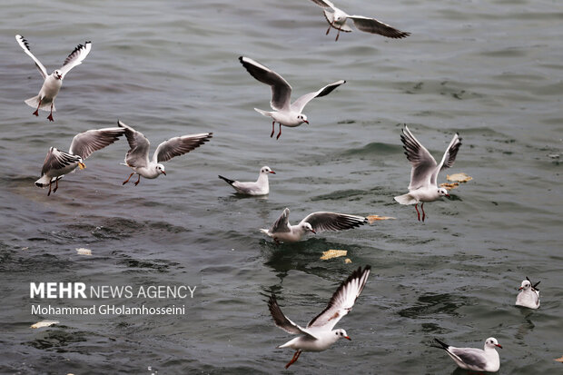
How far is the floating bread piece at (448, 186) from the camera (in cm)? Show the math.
Edge pixels: (439, 186), (459, 185)
Actual size: about 37.9 cm
Size in the image = sqrt((459 - 439)^2 + (186 - 185)^2) = 20 px
Focal length: about 880 px
Depth = focal length * actual size / size in the image = 880 * 37.9 / 20 = 1667.6 cm
